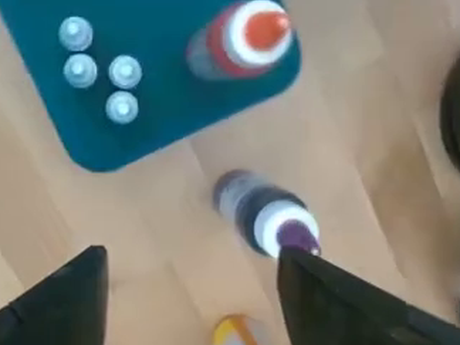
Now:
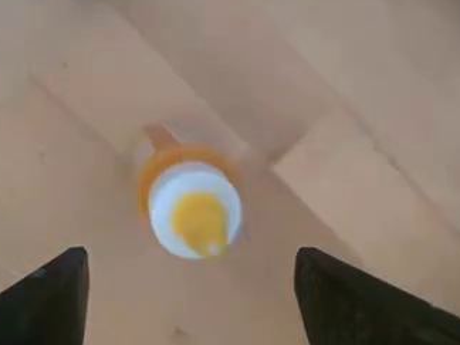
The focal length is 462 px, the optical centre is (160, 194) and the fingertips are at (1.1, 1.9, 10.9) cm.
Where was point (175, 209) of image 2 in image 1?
out of view
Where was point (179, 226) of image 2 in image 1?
out of view
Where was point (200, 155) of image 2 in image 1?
out of view
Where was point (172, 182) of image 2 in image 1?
out of view
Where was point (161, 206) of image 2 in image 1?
out of view
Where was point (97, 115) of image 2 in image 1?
[200, 298]
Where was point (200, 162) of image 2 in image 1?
out of view
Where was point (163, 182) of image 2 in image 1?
out of view
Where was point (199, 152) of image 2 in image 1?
out of view
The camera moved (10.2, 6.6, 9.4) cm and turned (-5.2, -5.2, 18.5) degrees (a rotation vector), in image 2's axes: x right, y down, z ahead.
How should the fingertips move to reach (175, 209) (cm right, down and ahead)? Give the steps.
In image 1: out of view, so can't triangulate
Estimated depth ≈ 13.7 cm
Right of the camera = (x - centre x) · depth / focal length = (175 - 160) · 13.7 / 462 = 0.4 cm
Down from the camera = (y - centre y) · depth / focal length = (209 - 194) · 13.7 / 462 = 0.4 cm
Offset = (right, down, depth) - fingertips = (0.4, 0.4, 13.7) - (1.1, 1.9, 10.9) = (-0.7, -1.5, 2.8) cm
Would closing now pinch that exact spot? no
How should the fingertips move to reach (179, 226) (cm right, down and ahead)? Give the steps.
In image 1: out of view, so can't triangulate
Estimated depth ≈ 13.6 cm
Right of the camera = (x - centre x) · depth / focal length = (179 - 160) · 13.6 / 462 = 0.6 cm
Down from the camera = (y - centre y) · depth / focal length = (226 - 194) · 13.6 / 462 = 0.9 cm
Offset = (right, down, depth) - fingertips = (0.6, 0.9, 13.6) - (1.1, 1.9, 10.9) = (-0.5, -1.0, 2.7) cm
Would closing now pinch that exact spot? no
